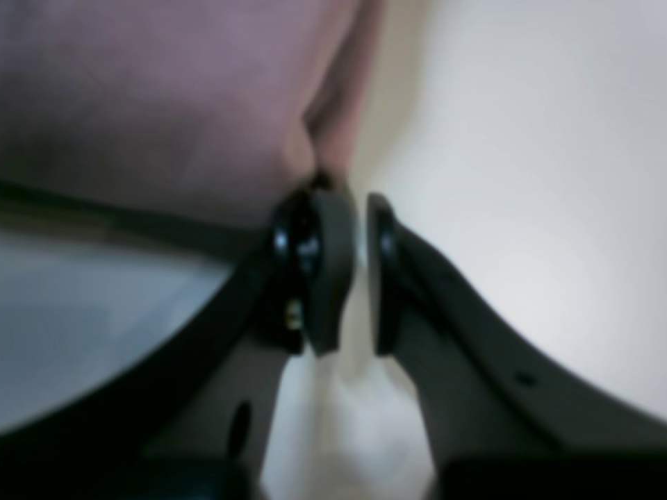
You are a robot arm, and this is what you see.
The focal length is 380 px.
What distance is pixel (576, 287) from the camera at?
12.3 centimeters
Quick one: depth of pixel (385, 414)?
13.2 centimeters
Depth order question: does pixel (381, 469) come after pixel (445, 115) going away from the camera?
Yes
